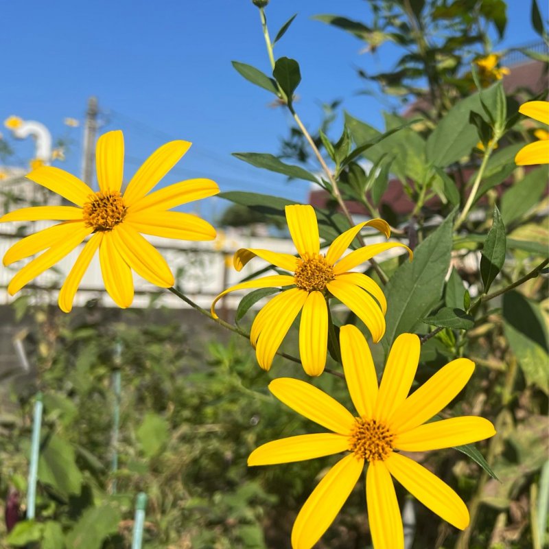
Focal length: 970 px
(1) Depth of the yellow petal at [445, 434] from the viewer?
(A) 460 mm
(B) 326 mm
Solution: (B) 326 mm
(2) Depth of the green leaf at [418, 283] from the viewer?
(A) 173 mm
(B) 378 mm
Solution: (B) 378 mm
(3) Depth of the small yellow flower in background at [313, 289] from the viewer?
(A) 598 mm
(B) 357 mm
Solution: (B) 357 mm
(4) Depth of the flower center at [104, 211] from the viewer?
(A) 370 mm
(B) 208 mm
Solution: (A) 370 mm
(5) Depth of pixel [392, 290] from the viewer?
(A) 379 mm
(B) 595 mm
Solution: (A) 379 mm
